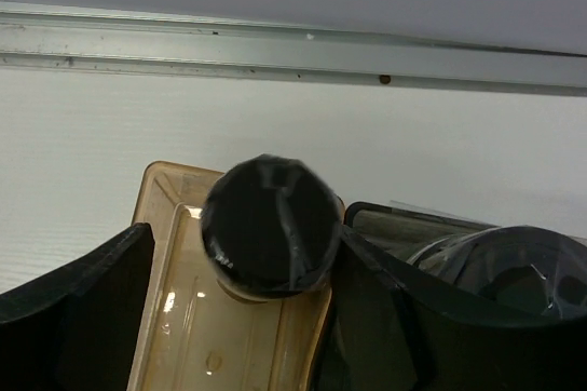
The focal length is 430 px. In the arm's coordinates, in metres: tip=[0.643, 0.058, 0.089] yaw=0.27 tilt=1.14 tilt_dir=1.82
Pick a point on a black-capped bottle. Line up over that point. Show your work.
Black-capped bottle: at (271, 226)
Spot straight below the gripper: (238, 231)
Error right in the image ≈ 0.010 m
Error up in the image ≈ -0.003 m
Image right, in the arm's axes = (cos(yaw), sin(yaw)) = (cos(0.27), sin(0.27)) = (0.964, 0.267)
Image up, in the arm's axes = (-sin(yaw), cos(yaw)) = (-0.267, 0.964)
Move = error right * image right + error up * image up = 0.010 * (0.964, 0.267) + (-0.003) * (-0.267, 0.964) = (0.010, 0.000) m
Target = tip + move = (0.643, 0.058) + (0.010, 0.000) = (0.653, 0.058) m
Length of the move = sqrt(0.010^2 + 0.000^2) = 0.010 m
Lined up before moving (within 0.02 m)? 0.010 < 0.02, so yes
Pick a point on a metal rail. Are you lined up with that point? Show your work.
Metal rail: at (242, 34)
Spot straight below the gripper: (238, 231)
Error right in the image ≈ 0.005 m
Error up in the image ≈ 0.138 m
Image right, in the arm's axes = (cos(yaw), sin(yaw)) = (cos(0.27), sin(0.27)) = (0.964, 0.267)
Image up, in the arm's axes = (-sin(yaw), cos(yaw)) = (-0.267, 0.964)
Move = error right * image right + error up * image up = 0.005 * (0.964, 0.267) + 0.138 * (-0.267, 0.964) = (-0.032, 0.134) m
Target = tip + move = (0.643, 0.058) + (-0.032, 0.134) = (0.611, 0.192) m
Length of the move = sqrt((-0.032)^2 + 0.134^2) = 0.138 m
Lined up (within 0.02 m)? 0.138 >= 0.02, so no
